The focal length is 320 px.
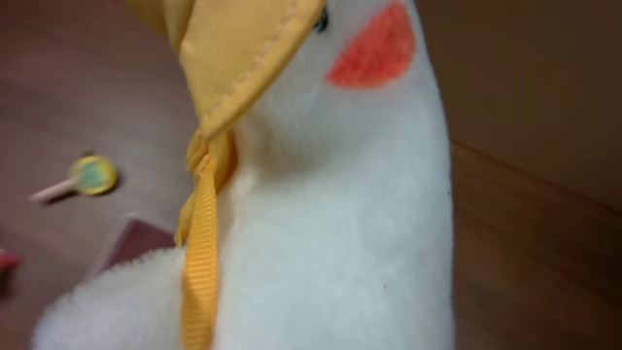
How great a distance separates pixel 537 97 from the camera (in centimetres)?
34.8

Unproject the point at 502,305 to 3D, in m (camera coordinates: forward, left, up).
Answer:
(0.414, -0.258, -0.175)

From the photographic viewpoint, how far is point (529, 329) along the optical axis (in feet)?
1.336

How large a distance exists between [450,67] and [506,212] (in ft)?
0.783

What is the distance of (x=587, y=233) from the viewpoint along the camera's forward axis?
0.455 meters

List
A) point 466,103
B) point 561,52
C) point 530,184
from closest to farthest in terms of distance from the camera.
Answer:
point 561,52 < point 466,103 < point 530,184

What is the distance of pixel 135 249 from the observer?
16.03 inches

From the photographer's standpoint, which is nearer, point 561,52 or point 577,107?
point 561,52

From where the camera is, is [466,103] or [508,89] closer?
[508,89]

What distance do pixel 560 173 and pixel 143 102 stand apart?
621 mm

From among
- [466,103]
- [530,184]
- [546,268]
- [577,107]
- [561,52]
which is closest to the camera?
[561,52]

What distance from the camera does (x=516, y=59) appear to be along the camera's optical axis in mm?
319

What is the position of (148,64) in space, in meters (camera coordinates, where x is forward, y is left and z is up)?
(0.499, 0.255, 0.174)

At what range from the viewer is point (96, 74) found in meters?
0.488

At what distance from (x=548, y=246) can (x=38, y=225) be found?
0.699 m

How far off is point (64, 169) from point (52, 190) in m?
0.036

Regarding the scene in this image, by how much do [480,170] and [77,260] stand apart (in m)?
0.573

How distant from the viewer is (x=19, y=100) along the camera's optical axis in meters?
0.464

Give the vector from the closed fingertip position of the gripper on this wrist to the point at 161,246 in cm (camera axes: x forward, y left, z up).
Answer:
(31.4, 19.0, -6.0)

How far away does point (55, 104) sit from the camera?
0.466 meters

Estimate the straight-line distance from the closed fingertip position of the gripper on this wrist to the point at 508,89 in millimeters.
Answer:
370

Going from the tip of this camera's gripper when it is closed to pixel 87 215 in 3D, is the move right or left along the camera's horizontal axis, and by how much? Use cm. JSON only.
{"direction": "left", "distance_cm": 29.4}

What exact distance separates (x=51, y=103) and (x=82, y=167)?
136 mm

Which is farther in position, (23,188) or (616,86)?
(23,188)

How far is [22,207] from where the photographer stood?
0.414 meters

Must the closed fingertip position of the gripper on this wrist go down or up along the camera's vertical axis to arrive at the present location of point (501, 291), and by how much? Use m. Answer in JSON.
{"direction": "down", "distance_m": 0.123}

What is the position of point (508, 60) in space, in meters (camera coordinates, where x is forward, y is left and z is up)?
(0.324, -0.208, 0.117)
